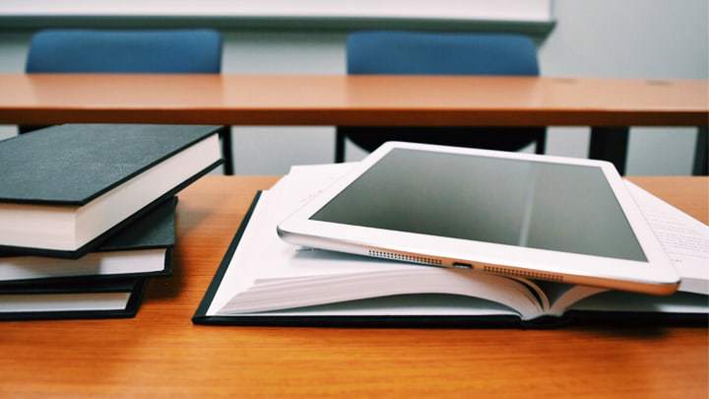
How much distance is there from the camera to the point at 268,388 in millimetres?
274

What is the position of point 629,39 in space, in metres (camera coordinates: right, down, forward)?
(1.19, -0.69, 2.18)

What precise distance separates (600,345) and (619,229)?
79mm

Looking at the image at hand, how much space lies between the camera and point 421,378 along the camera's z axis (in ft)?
0.92

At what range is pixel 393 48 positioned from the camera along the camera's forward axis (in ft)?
4.93

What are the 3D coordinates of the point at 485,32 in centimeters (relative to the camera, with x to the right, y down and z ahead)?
(53, -68, 205)

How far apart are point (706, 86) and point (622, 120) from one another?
20.5 inches

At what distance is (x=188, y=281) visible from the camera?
1.26 ft

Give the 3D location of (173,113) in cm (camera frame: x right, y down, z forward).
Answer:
(-30, -14, 84)

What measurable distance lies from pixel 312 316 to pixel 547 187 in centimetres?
22

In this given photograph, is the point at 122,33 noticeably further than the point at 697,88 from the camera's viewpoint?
Yes

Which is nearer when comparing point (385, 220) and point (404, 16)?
point (385, 220)

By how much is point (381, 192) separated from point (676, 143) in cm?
255

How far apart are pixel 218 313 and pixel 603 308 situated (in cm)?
25

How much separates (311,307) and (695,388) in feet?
0.73

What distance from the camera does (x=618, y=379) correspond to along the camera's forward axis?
279 millimetres

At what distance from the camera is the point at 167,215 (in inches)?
15.1

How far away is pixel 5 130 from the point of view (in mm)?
2340

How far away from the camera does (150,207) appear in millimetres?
377

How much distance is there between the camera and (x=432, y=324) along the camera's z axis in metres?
0.32

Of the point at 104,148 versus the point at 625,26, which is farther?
the point at 625,26

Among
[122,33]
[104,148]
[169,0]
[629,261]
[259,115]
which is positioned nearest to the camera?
[629,261]

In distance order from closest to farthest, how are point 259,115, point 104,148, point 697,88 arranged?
point 104,148, point 259,115, point 697,88
